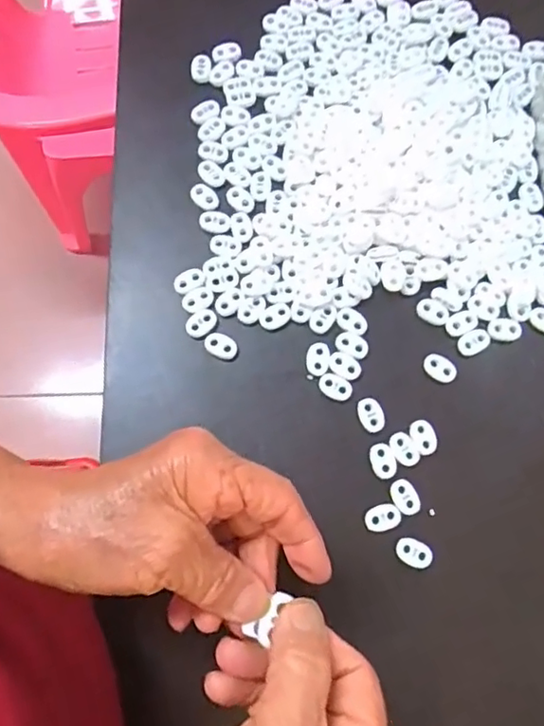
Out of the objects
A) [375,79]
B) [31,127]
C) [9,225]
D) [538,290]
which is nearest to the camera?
[538,290]

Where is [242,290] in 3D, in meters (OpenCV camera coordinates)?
(-0.021, -0.050, 0.404)

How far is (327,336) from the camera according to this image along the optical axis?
0.398m

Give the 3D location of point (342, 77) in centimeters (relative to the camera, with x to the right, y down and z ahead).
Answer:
(5.4, -21.9, 44.5)

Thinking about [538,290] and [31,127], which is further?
[31,127]

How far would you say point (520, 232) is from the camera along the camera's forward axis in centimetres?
41.5

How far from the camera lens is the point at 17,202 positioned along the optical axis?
1.524 meters

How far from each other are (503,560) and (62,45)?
1.084 metres

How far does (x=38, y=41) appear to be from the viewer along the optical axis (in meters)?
1.006

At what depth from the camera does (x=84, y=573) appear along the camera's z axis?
0.685 ft

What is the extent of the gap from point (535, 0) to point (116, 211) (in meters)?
0.366

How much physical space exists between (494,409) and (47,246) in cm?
151.1

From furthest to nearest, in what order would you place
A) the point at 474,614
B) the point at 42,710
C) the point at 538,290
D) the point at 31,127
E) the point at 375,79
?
the point at 31,127, the point at 375,79, the point at 538,290, the point at 474,614, the point at 42,710

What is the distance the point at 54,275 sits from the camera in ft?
5.542

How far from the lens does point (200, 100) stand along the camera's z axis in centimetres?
44.8

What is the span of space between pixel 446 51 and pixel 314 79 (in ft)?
0.357

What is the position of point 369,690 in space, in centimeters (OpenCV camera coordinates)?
(3.8, 12.9, 23.0)

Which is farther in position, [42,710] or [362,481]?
[362,481]

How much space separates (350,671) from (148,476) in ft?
0.375

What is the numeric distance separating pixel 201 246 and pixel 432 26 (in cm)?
26.2

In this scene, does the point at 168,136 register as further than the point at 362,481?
Yes

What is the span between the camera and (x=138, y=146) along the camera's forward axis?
455mm

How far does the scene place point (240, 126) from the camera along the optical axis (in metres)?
0.437
